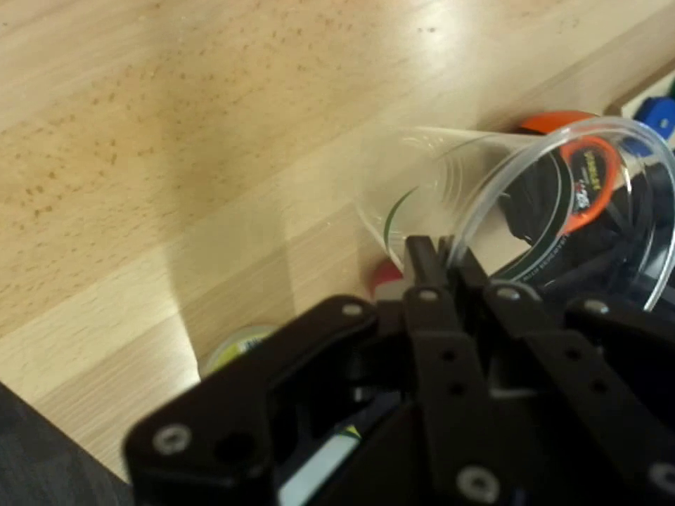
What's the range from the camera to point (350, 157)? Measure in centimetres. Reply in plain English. About 32.7 centimeters.
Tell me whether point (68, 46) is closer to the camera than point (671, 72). yep
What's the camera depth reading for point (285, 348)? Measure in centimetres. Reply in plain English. I'd estimate 10.5 centimeters.
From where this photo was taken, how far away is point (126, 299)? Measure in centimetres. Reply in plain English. About 30.4 centimeters.
